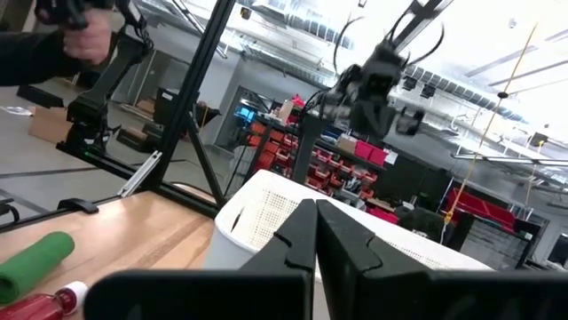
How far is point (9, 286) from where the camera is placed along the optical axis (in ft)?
0.992

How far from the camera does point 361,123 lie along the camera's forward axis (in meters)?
0.505

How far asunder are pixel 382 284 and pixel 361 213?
401mm

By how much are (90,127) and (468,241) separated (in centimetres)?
270.9

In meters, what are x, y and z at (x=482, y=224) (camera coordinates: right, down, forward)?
(1.627, 0.516, 2.345)

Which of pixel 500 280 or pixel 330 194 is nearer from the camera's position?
pixel 500 280

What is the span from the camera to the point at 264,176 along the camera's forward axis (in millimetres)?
417

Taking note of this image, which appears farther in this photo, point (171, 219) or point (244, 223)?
point (171, 219)

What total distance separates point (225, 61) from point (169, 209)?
4.789 meters

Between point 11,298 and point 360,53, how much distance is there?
13.881ft

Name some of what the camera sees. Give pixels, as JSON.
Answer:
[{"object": "person", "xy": [53, 40]}]

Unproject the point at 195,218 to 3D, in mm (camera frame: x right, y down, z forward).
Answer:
(-225, 142, 720)

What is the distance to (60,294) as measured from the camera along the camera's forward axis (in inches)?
12.26

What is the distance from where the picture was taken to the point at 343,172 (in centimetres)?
234.8

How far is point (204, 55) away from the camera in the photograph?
772mm

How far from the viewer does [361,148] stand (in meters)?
2.335

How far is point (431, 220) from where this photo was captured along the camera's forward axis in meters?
2.910

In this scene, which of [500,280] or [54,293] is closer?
[500,280]
